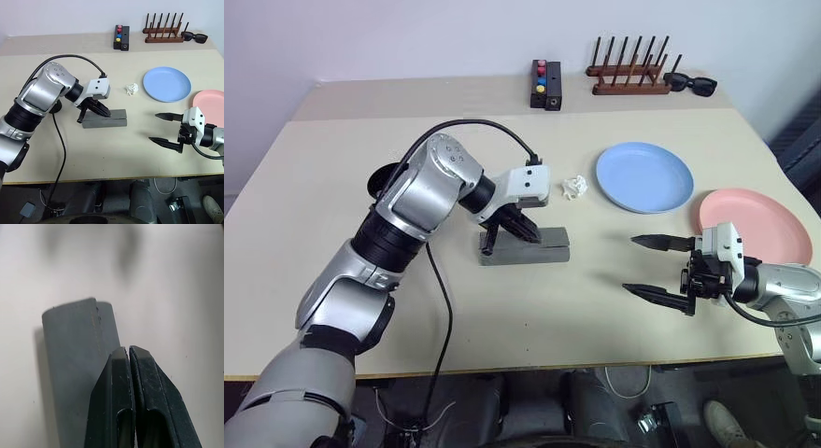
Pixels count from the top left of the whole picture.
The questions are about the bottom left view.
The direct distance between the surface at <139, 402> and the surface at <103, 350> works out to 3.1 inches.
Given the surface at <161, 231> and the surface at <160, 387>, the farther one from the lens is the surface at <161, 231>.
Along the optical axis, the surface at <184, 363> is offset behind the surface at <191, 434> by 4.7 inches.
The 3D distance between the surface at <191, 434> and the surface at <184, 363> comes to 5.0 inches.
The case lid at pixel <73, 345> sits 5.4 inches from the camera.
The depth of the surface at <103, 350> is 5.5 inches.
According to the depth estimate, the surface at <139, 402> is 2.4 inches from the camera.
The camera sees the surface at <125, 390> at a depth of 2.5 inches.
